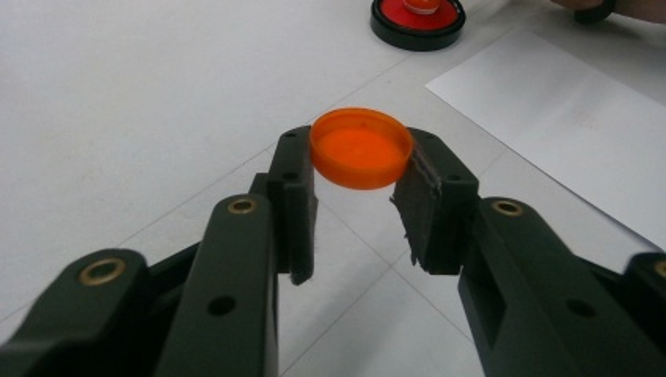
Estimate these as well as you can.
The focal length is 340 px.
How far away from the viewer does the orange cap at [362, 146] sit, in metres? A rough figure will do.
0.11 m.
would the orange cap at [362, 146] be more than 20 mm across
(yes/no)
Yes.
